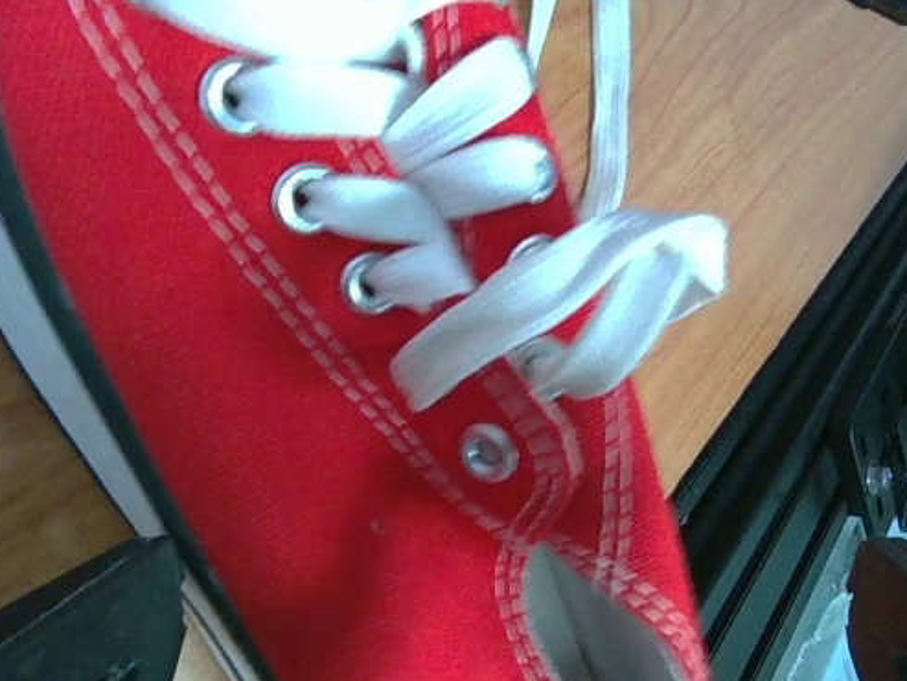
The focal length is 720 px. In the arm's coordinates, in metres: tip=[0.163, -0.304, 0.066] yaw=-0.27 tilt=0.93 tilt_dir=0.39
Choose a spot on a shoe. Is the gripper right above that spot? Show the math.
Shoe: at (252, 201)
Where the gripper would land: (386, 548)
Error right in the image ~ -0.027 m
Error up in the image ~ 0.051 m
Image right, in the arm's axes = (cos(yaw), sin(yaw)) = (cos(-0.27), sin(-0.27)) = (0.964, -0.267)
Image up, in the arm's axes = (-sin(yaw), cos(yaw)) = (0.267, 0.964)
Move = error right * image right + error up * image up = -0.027 * (0.964, -0.267) + 0.051 * (0.267, 0.964) = (-0.012, 0.056) m
Target = tip + move = (0.163, -0.304) + (-0.012, 0.056) = (0.151, -0.248) m
Distance to move = sqrt((-0.012)**2 + 0.056**2) = 0.057 m
Lined up (within 0.02 m)? 0.057 >= 0.02, so no
